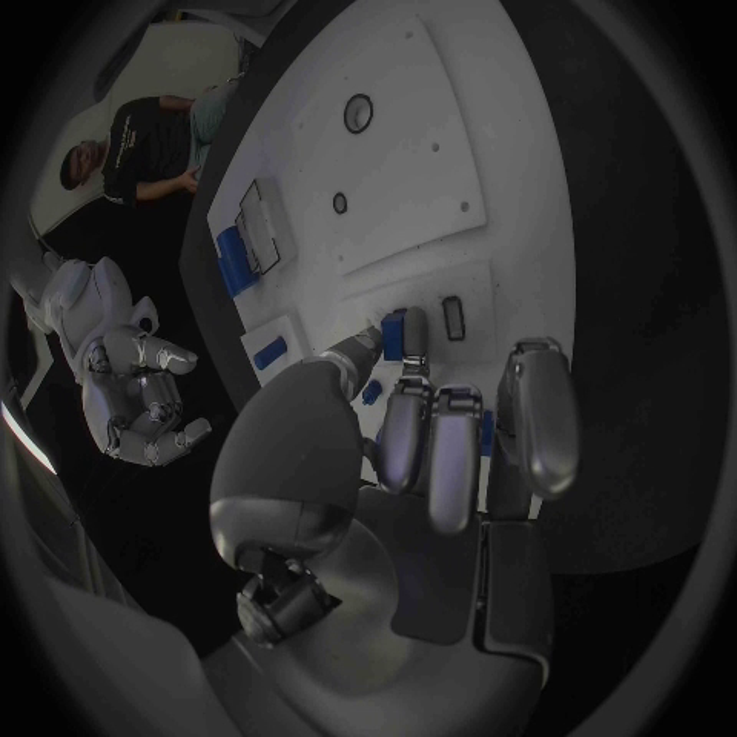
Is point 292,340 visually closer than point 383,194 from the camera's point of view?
No

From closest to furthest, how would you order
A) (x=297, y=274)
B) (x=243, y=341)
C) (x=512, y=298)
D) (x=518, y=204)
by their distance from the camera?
(x=518, y=204), (x=512, y=298), (x=297, y=274), (x=243, y=341)

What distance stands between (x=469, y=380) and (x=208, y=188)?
419 millimetres

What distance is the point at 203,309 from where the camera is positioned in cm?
40.0

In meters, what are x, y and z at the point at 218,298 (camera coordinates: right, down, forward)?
(-0.292, -0.108, 0.327)

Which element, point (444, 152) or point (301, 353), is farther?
point (301, 353)

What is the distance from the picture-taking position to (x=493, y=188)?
88 millimetres

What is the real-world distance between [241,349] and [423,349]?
1.147 feet

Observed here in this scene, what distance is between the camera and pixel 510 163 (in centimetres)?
7.7

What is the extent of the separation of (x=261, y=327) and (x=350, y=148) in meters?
0.200

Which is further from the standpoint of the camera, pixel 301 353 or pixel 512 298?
pixel 301 353

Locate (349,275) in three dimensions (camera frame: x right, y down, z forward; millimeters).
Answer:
(-18, -60, 160)

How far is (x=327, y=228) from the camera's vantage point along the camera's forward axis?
0.143 meters

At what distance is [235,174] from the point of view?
17.6 cm

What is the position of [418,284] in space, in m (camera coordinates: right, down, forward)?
(0.030, -0.044, 0.128)

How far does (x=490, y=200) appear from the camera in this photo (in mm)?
91

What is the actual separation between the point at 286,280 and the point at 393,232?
131mm

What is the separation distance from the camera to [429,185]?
0.322ft

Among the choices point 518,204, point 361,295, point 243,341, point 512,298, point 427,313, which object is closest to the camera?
point 518,204

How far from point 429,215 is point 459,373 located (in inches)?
3.55

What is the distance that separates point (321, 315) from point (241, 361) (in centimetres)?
27.0

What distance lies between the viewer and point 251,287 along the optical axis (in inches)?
9.48

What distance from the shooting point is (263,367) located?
0.668 feet
